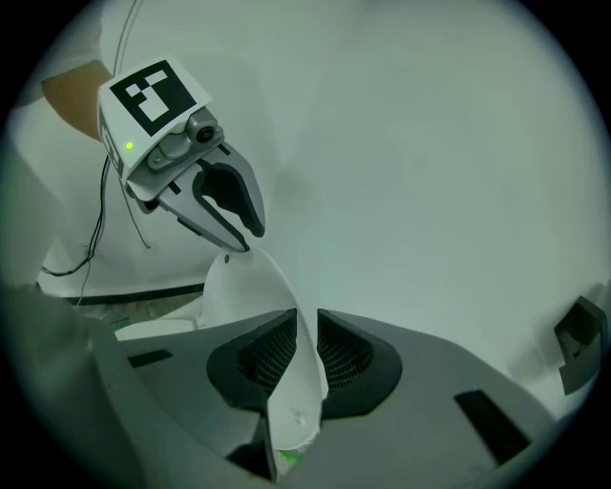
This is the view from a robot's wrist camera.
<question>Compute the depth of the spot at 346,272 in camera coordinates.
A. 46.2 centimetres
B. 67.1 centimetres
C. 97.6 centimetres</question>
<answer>A. 46.2 centimetres</answer>
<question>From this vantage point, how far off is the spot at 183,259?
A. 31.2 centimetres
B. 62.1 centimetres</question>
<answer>B. 62.1 centimetres</answer>
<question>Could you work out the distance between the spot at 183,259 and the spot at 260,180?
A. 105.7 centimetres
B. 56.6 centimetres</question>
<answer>B. 56.6 centimetres</answer>
